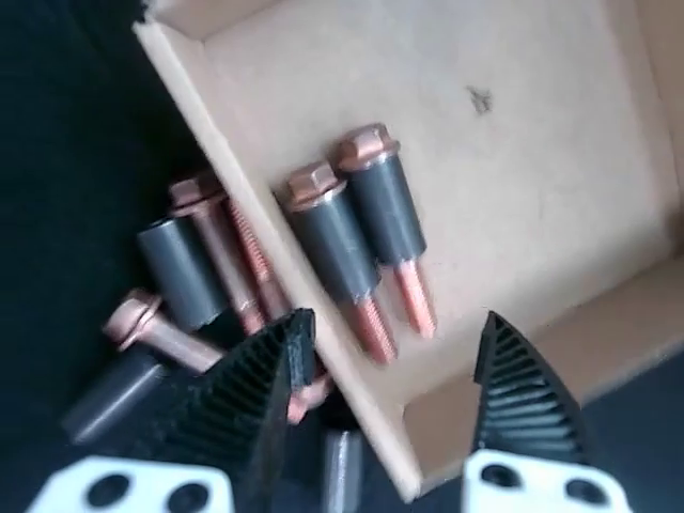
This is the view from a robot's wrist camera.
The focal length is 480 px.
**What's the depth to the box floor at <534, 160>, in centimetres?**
That's 18.8 cm.

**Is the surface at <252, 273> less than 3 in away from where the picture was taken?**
No

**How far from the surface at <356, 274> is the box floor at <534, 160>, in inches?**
3.3 in or so.

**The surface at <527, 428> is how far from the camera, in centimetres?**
About 8.6 cm.

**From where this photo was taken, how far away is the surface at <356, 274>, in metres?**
It's about 0.172 m away.

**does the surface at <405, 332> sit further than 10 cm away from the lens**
Yes

